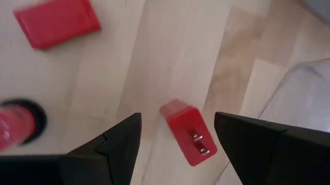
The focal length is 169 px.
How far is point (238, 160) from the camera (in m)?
0.082
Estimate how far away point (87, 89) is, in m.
0.170
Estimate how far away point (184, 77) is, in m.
0.187
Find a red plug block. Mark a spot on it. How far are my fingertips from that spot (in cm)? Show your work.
Where the fingertips would meet: pixel (180, 121), depth: about 10.9 cm
Red plug block: pixel (186, 130), depth: about 13.2 cm
Ahead = object depth - fingertip depth = 13.2 - 10.9 = 2.3 cm
Right of the fingertips: about 0.7 cm
Down from the fingertips: about 1.2 cm
Distance = sqrt(ahead^2 + right^2 + down^2) = sqrt(2.3^2 + 0.7^2 + 1.2^2) = 2.7 cm
